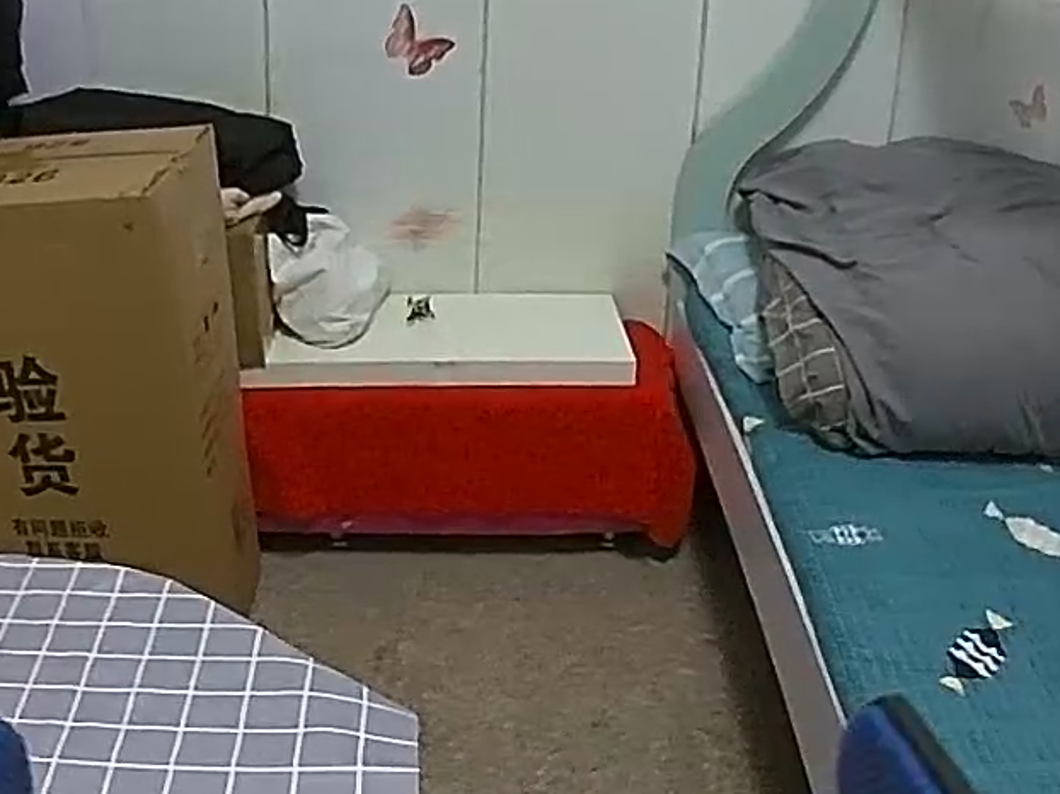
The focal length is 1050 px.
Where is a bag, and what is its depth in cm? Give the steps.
Position in the image: (331, 283)
Edge pixels: (279, 240), (365, 325)
Span in the image = √((365 − 279)² + (325 − 240)²) = 121 px
Physical span ≈ 21.5 cm
Distance from the camera = focal length × physical span / span in the image = 1050 × 21.5 / 121 = 186.6 cm
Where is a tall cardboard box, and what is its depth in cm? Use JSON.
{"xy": [46, 283], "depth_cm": 127.7}
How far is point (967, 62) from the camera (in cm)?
177.3
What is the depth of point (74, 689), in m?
0.657
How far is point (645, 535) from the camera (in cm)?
200.5
